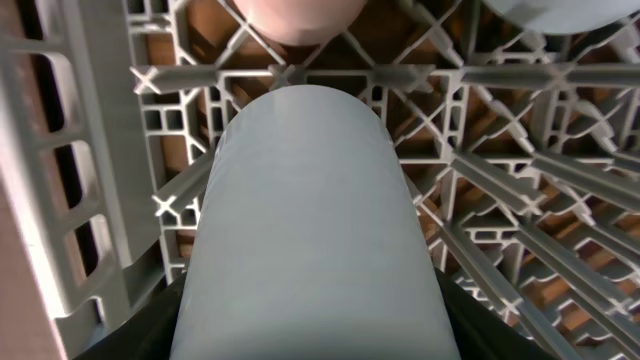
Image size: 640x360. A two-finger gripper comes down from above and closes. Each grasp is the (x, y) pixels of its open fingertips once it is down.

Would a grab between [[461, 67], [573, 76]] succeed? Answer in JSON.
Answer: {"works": true}

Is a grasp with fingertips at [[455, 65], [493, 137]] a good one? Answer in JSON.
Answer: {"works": false, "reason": "slips"}

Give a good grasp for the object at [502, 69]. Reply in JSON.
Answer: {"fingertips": [[506, 111], [523, 37]]}

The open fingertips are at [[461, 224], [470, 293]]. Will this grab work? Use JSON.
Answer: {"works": false, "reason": "misses"}

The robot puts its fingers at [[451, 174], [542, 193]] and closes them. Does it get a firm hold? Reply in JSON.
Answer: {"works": true}

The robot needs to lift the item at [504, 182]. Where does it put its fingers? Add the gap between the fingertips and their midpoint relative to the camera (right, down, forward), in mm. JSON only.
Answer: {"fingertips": [[492, 153], [501, 208]], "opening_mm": 32, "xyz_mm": [92, 2, 164]}

